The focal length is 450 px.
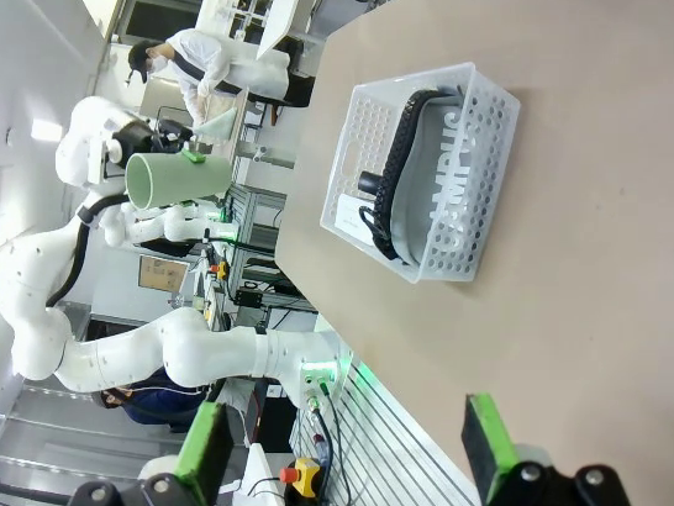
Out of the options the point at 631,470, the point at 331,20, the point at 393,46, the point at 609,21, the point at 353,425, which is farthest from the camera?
the point at 331,20

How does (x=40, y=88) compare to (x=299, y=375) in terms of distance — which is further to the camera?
(x=40, y=88)

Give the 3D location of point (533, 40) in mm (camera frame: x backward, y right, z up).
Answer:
(-400, 207, 224)

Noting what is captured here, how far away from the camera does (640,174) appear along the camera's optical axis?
279 millimetres

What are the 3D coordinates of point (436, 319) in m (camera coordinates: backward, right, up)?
(-0.489, 0.112, -0.074)

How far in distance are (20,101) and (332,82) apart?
296.4cm

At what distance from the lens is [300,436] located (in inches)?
44.38

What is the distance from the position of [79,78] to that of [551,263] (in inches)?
188.15

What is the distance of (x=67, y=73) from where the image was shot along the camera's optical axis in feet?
11.15

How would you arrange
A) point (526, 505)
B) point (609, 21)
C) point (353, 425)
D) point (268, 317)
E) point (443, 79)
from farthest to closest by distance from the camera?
1. point (268, 317)
2. point (353, 425)
3. point (443, 79)
4. point (609, 21)
5. point (526, 505)

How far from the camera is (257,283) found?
2.75 metres

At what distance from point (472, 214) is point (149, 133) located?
553 mm

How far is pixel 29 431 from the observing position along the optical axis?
293.1cm

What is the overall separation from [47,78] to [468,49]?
377.4cm

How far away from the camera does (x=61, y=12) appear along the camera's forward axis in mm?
2754

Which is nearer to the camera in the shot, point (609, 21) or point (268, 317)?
point (609, 21)

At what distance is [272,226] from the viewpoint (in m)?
2.76

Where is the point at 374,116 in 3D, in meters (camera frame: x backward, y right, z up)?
(-0.642, 0.056, 0.203)

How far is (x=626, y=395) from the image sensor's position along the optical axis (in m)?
0.26

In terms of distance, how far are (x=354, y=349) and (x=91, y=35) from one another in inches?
181.44

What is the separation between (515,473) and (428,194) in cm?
36.7

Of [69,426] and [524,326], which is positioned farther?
[69,426]

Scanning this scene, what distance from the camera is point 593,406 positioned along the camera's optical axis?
0.932ft
